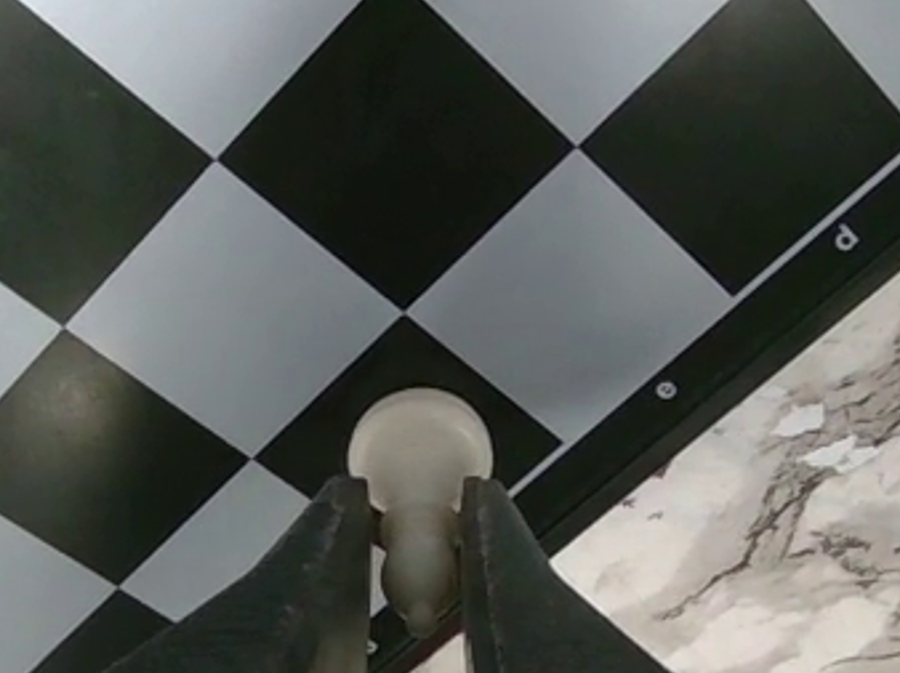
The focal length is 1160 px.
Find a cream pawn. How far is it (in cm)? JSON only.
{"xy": [416, 450], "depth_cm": 15.5}
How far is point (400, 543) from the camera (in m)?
0.15
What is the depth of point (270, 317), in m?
0.15
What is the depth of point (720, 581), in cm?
20.4
